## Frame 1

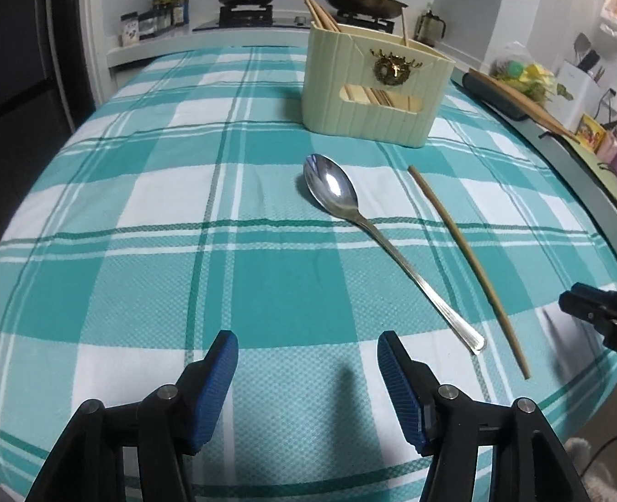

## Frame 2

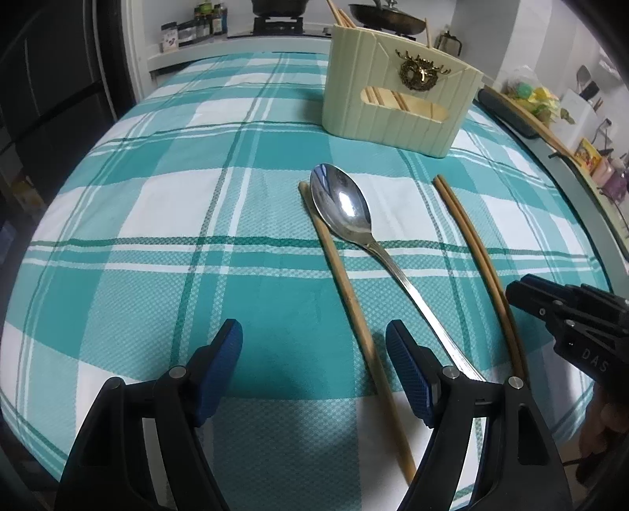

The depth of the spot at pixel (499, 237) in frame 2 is 185 mm.
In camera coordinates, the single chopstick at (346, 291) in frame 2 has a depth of 137 mm.
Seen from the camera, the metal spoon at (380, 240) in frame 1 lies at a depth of 206 mm.
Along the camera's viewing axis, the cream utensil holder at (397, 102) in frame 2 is 197 mm out.
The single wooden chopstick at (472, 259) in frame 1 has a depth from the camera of 209 mm.
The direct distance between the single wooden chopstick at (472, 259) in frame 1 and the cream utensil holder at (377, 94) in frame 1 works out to 195 mm.
